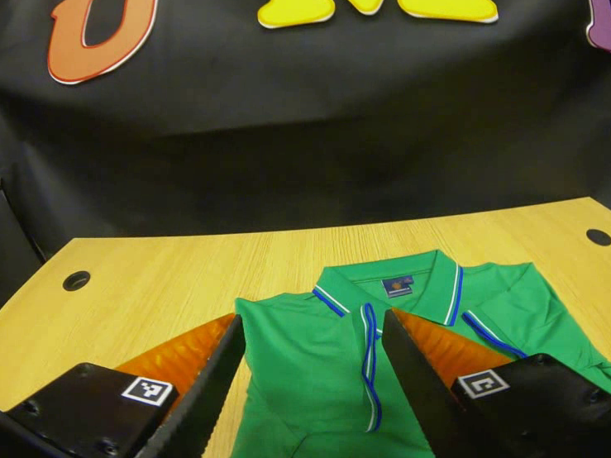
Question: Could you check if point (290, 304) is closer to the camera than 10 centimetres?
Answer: No.

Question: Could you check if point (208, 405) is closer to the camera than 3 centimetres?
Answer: No.

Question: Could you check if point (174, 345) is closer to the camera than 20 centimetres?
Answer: Yes.

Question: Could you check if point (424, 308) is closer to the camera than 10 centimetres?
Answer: No.

